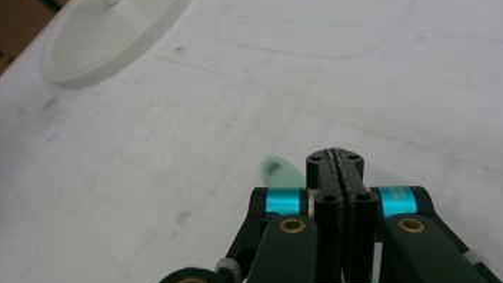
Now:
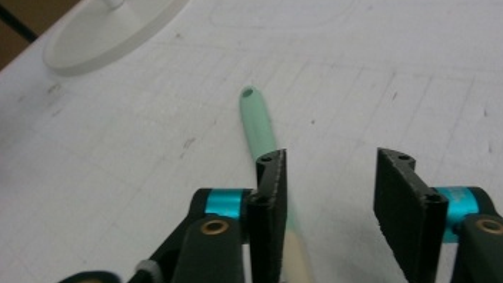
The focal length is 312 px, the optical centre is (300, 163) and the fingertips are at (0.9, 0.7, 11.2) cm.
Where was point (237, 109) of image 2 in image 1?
[243, 179]
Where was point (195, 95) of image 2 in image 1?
[193, 143]
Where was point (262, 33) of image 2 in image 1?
[276, 61]
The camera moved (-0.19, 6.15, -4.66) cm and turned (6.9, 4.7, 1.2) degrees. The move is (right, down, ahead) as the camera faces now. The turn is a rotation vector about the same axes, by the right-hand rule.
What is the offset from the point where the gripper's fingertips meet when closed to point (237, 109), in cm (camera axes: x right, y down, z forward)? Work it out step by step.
Same point in image 1: (243, 179)
Lens distortion: small
With the camera's turn undone = (243, 179) rotated by (-6.9, -4.7, -1.2) degrees = (216, 219)
Disparity in y = 219 - 109 = 110 px
Pixels from centre = 219 - 163 = 56 px
Depth = (focal length * move down - pixels from centre * move ahead) / disparity = (312 * 6.15 - 56 * (-4.66)) / 110 = (1918.8 - (-260.96)) / 110 = 2179.76 / 110 = 19.8 cm
Right of the camera = (x - centre x) * depth / focal length = (237 - 300) * 19.8 / 312 = -4.0 cm
Down from the camera = (y - centre y) * depth / focal length = (109 - 163) * 19.8 / 312 = -3.4 cm
From the fingertips = (right, down, depth) - fingertips = (-4.0, -3.4, 19.8) - (0.9, 0.7, 11.2) = (-4.9, -4.1, 8.6) cm
Between the fingers? no
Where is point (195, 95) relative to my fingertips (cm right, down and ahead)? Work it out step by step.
Same point in image 1: (193, 143)
Lens distortion: small
With the camera's turn undone = (193, 143) rotated by (-6.9, -4.7, -1.2) degrees = (163, 183)
Disparity in y = 183 - 95 = 88 px
Pixels from centre = 183 - 163 = 20 px
Depth = (focal length * move down - pixels from centre * move ahead) / disparity = (312 * 6.15 - 20 * (-4.66)) / 88 = (1918.8 - (-93.2)) / 88 = 2012 / 88 = 22.9 cm
Right of the camera = (x - centre x) * depth / focal length = (195 - 300) * 22.9 / 312 = -7.7 cm
Down from the camera = (y - centre y) * depth / focal length = (95 - 163) * 22.9 / 312 = -5.0 cm
From the fingertips = (right, down, depth) - fingertips = (-7.7, -5.0, 22.9) - (0.9, 0.7, 11.2) = (-8.6, -5.7, 11.7) cm
Between the fingers? no
